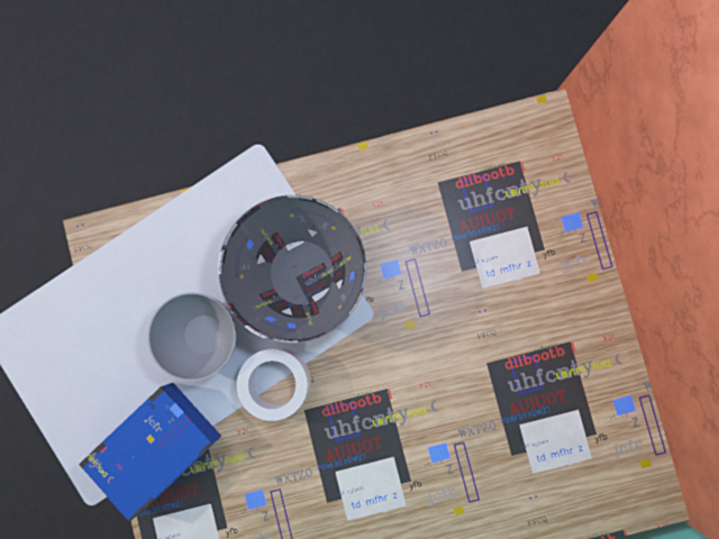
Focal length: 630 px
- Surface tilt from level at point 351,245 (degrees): 65
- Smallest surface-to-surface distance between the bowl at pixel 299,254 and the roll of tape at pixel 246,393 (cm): 4.2
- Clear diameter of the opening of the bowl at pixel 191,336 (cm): 13.2
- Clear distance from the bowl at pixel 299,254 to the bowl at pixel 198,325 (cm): 2.7
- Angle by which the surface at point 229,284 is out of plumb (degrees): 20
